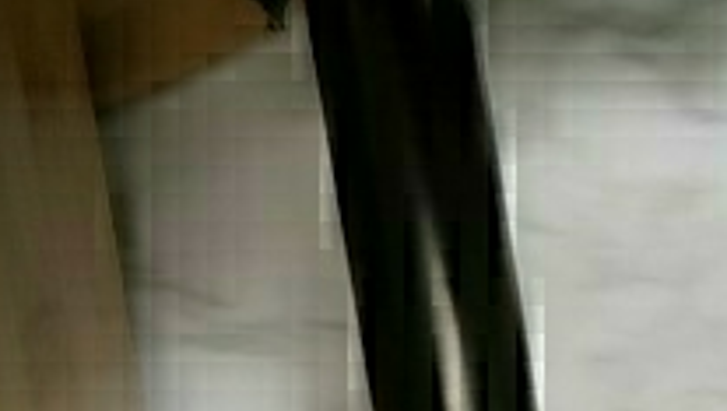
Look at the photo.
The z-distance from the camera to pixel (251,40) is 22.2 centimeters.
The distance separating pixel (251,40) and pixel (626,289) is roughly 9.4 centimeters.
The estimated depth of pixel (626,289) from the camera is 22.7 centimeters.
The camera is separated from pixel (595,180) by 22.6 centimeters.
